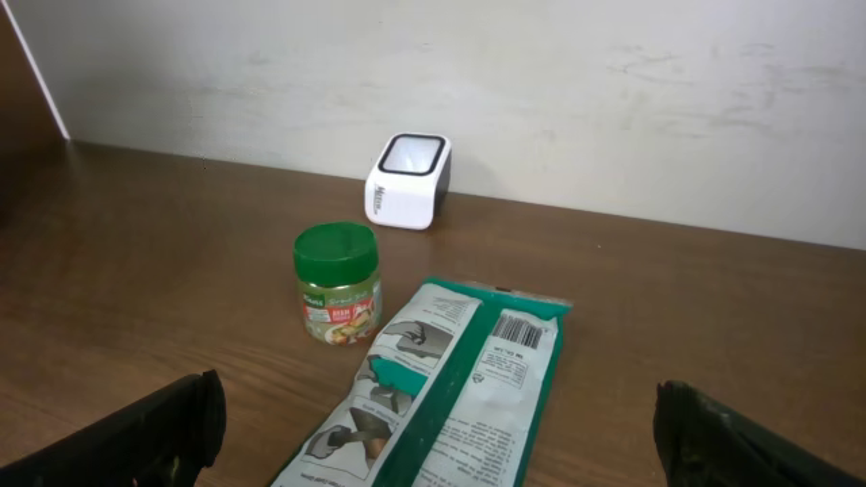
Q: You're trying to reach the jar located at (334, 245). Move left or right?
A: I'd say left.
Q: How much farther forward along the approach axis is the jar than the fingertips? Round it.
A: Still 24 centimeters.
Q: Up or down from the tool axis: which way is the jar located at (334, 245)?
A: The gripper should go down.
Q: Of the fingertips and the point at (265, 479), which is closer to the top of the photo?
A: The fingertips are nearer the top of the photo than the point at (265, 479).
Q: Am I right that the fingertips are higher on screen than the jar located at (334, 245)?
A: No.
